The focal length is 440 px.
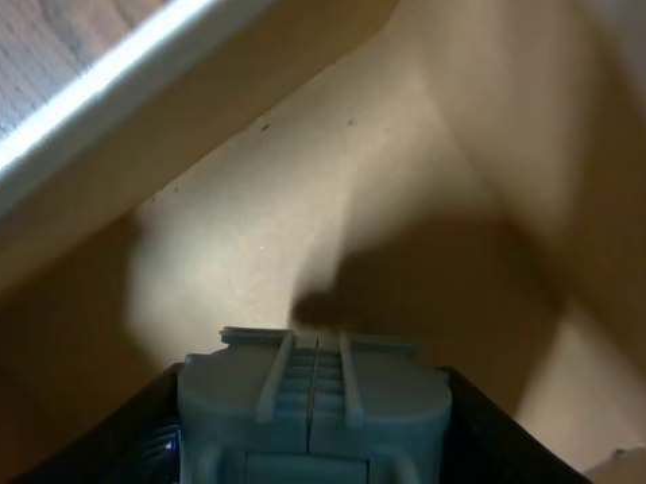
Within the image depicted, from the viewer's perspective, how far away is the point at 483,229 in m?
0.15

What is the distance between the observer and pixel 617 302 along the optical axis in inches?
6.09

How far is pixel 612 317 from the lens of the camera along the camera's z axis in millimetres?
157

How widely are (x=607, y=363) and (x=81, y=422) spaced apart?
0.20 m

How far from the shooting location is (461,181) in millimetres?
145

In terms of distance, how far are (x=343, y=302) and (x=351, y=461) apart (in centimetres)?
8.7

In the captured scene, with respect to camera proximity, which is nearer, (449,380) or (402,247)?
(449,380)

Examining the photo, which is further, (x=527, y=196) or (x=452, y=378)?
(x=527, y=196)

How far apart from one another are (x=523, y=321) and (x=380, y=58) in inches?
4.06

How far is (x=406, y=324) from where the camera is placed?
15.8cm

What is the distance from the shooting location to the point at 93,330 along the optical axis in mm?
156

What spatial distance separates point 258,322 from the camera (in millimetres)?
157

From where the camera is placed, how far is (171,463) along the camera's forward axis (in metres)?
0.08

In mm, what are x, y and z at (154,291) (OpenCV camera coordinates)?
(-60, 18, 154)

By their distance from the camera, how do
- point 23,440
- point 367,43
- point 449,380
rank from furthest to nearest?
1. point 23,440
2. point 367,43
3. point 449,380

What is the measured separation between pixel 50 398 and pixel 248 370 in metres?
0.12

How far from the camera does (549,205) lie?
5.78 inches

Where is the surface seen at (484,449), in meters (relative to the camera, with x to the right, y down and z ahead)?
(0.025, 0.033, 0.070)

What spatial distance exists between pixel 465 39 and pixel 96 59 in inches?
4.61

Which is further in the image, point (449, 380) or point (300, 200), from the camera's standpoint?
point (300, 200)

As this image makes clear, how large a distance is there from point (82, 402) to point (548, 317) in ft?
0.57

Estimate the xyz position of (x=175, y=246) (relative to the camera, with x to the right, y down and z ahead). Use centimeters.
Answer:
(-5.1, 0.1, 15.0)

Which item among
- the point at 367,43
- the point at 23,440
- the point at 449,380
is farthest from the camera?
the point at 23,440
